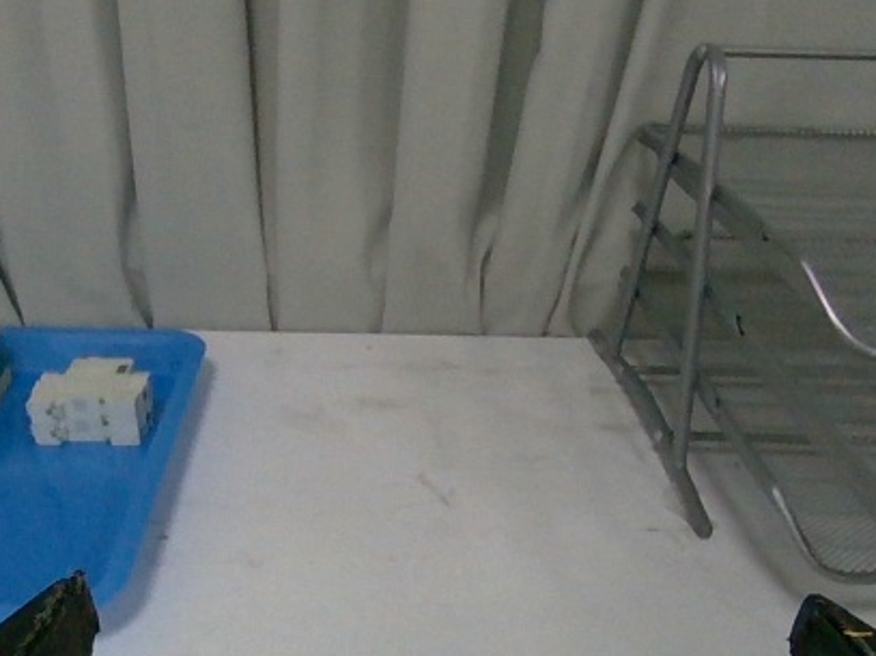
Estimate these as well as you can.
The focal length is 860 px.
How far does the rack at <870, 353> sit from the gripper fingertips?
Around 15.0 inches, I'd say.
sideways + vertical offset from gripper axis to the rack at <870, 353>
You'd move 9.2 inches right and 4.3 inches down.
